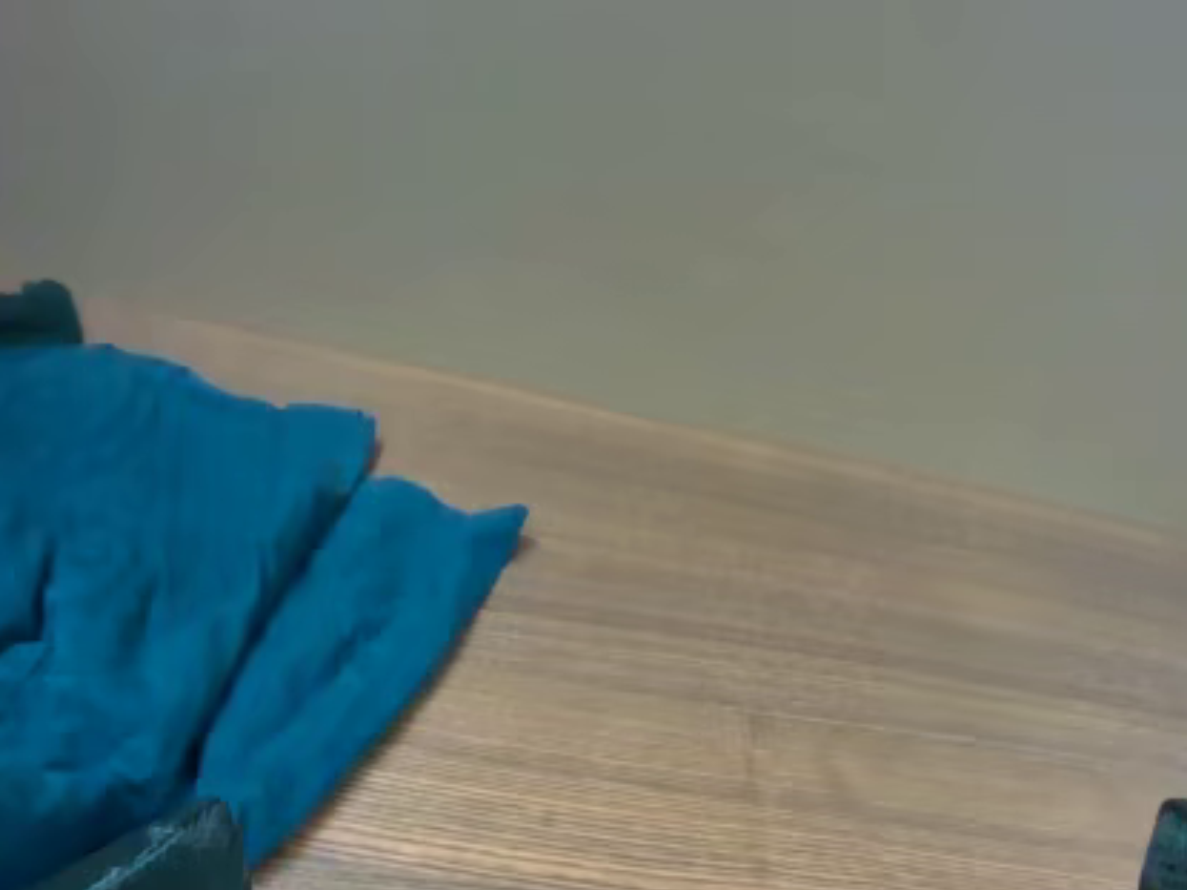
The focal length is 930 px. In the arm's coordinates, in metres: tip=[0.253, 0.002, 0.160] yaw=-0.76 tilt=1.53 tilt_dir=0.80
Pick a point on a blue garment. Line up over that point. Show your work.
Blue garment: pixel (124, 610)
Spot straight below the gripper: below the picture
Error right in the picture ~ -0.161 m
Error up in the picture ~ 0.189 m
Picture right, in the arm's axes = (cos(yaw), sin(yaw)) = (cos(-0.76), sin(-0.76)) = (0.725, -0.689)
Picture up, in the arm's axes = (-sin(yaw), cos(yaw)) = (0.689, 0.725)
Move = error right * picture right + error up * picture up = -0.161 * (0.725, -0.689) + 0.189 * (0.689, 0.725) = (0.013, 0.248) m
Goal = tip + move = (0.253, 0.002) + (0.013, 0.248) = (0.266, 0.250) m
Distance to move = sqrt(0.013**2 + 0.248**2) = 0.248 m
Already lined up (within 0.02 m)? 0.248 >= 0.02, so no
